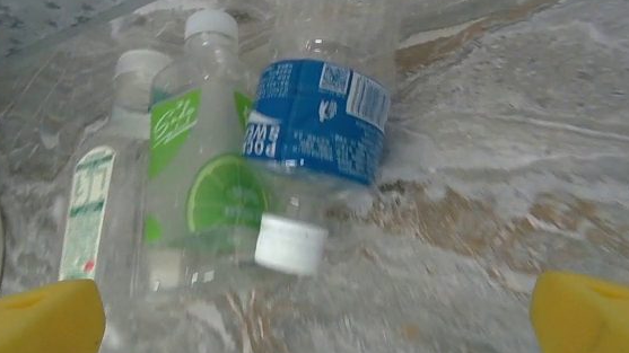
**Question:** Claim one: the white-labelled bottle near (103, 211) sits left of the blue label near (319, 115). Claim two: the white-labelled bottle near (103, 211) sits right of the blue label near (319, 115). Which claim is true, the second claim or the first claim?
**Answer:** the first claim

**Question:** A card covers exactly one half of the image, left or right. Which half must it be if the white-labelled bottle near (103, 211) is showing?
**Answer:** right

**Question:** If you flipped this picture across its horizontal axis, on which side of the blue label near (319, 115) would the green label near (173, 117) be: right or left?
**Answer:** left

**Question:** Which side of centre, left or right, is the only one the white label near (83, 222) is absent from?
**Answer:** right

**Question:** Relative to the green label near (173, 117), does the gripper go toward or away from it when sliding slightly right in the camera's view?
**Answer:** away from

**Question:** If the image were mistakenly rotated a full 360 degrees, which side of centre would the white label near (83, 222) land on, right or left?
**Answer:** left

